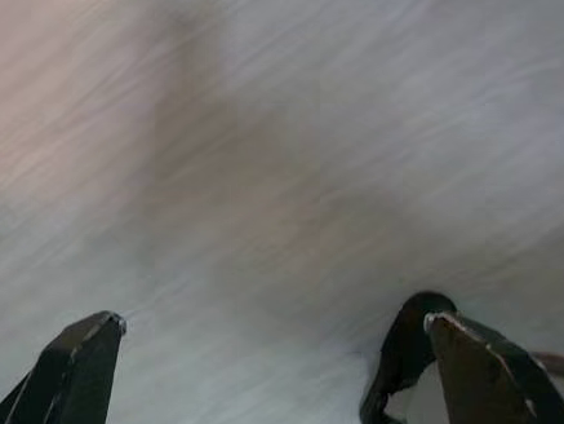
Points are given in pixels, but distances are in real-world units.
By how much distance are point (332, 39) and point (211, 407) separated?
427 mm

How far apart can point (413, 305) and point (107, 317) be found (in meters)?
0.511

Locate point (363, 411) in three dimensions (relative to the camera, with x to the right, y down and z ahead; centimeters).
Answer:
(9.0, 22.2, 57.5)

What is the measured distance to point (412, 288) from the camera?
22.66 inches

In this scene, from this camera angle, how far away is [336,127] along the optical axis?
22.58 inches

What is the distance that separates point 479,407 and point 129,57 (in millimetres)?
559

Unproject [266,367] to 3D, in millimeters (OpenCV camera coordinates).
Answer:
(-18, 175, 578)

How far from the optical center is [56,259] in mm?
576

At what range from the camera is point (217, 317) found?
22.65 inches

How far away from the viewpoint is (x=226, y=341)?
1.891 feet

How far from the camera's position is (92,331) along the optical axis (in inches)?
3.53

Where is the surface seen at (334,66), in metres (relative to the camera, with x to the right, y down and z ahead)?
(0.055, -0.154, 0.573)

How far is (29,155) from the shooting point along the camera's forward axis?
1.889ft

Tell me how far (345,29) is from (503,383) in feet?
1.761

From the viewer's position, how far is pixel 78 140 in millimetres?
574

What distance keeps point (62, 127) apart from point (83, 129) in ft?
0.079

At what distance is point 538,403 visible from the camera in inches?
3.03

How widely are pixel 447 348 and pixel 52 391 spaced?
2.97 inches
